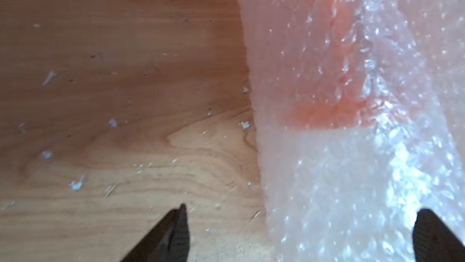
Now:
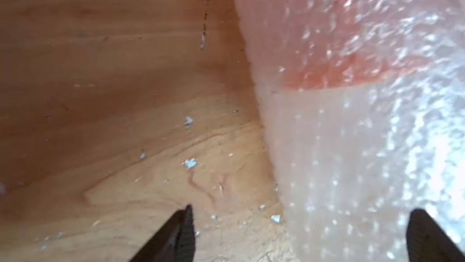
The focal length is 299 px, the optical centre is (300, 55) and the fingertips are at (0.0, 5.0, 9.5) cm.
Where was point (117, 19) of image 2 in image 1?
[194, 6]
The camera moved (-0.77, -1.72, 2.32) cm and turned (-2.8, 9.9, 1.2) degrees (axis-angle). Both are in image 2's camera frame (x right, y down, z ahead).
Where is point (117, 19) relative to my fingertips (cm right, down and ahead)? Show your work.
In image 1: (194, 6)
Lens distortion: small
Without the rotation = (194, 6) rotated by (2.8, -9.9, -1.2) degrees = (129, -11)
Disparity in y = -11 - 19 = -30 px
Pixels from centre = -11 - 55 = -66 px
Depth = (focal length · move down - pixels from centre · move ahead) / disparity = (299 · (-1.72) - (-66) · 2.32) / (-30) = (-514.28 - (-153.12)) / (-30) = -361.16 / (-30) = 12.0 cm
Right of the camera = (x - centre x) · depth / focal length = (117 - 300) · 12.0 / 299 = -7.3 cm
Down from the camera = (y - centre y) · depth / focal length = (19 - 55) · 12.0 / 299 = -1.4 cm
Offset = (right, down, depth) - fingertips = (-7.3, -1.4, 12.0) - (0.0, 5.0, 9.5) = (-7.3, -6.4, 2.5) cm
Between the fingers? no
